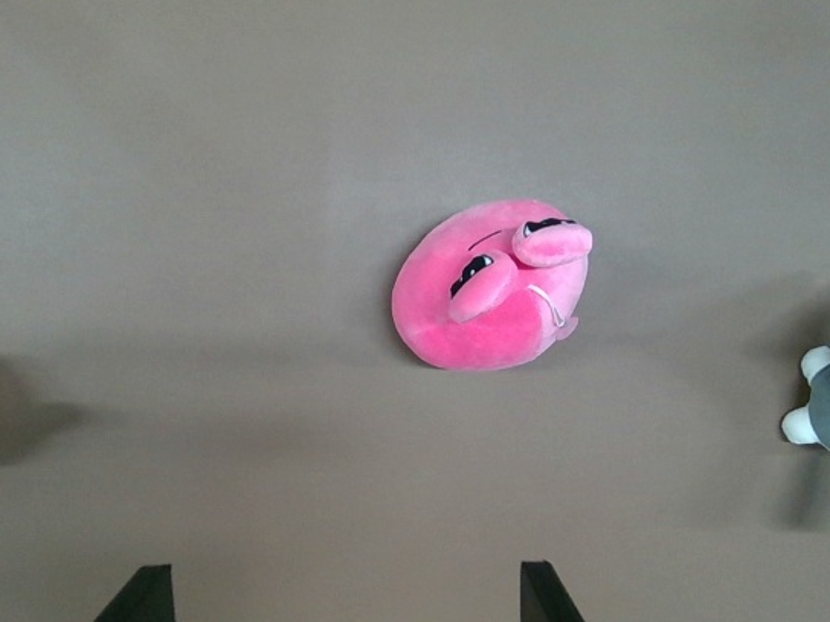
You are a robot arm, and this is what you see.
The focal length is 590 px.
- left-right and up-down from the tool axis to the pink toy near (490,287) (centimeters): right 9.5, up 7.9
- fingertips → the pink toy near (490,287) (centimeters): 33.1
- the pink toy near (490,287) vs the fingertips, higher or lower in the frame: higher
